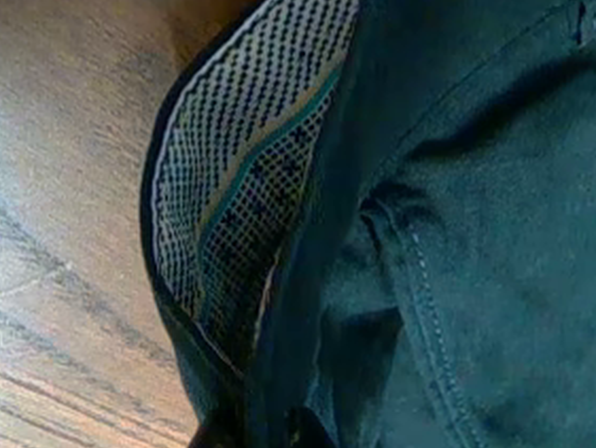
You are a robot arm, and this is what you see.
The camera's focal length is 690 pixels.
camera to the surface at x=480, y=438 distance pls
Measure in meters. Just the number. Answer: 0.193
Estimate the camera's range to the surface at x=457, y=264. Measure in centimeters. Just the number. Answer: 16.3
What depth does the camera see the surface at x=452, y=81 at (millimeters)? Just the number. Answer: 140
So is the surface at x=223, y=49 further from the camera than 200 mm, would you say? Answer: nope
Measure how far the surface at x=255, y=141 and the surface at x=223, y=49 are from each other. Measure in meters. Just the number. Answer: 0.018
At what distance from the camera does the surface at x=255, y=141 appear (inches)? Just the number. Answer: 4.8
